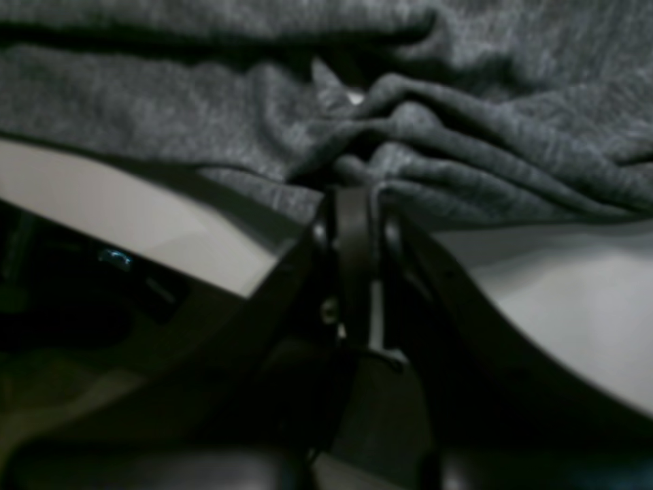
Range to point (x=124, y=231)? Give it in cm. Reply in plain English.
The depth is 16.7 centimetres.
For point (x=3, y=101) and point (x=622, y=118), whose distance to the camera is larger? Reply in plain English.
Point (x=3, y=101), it's more distant.
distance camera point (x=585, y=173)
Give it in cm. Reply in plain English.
11.3 centimetres from the camera.
